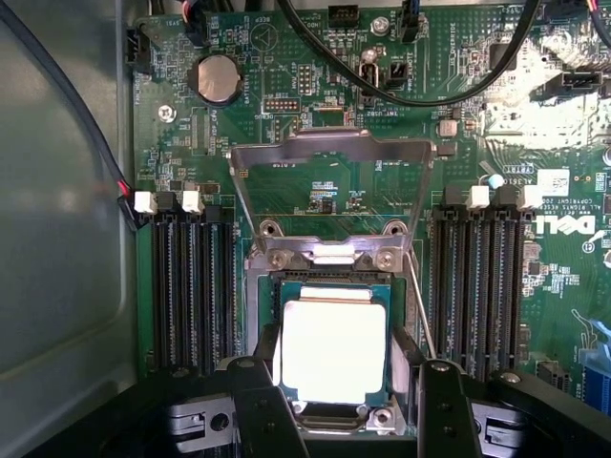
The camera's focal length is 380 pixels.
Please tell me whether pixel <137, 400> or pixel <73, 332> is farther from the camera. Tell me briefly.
Pixel <73, 332> is the farther one.

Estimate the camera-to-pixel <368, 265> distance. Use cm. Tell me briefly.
16 cm from the camera.

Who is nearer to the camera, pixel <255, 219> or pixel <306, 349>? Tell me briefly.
Going with pixel <306, 349>.

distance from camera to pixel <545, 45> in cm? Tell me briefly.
That's 16 cm.

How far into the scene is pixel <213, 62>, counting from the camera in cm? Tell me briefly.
Its depth is about 16 cm.

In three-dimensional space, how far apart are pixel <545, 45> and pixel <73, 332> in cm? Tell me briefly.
About 22 cm, straight-line.

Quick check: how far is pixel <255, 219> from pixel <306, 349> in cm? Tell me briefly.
Best guess: 6 cm.

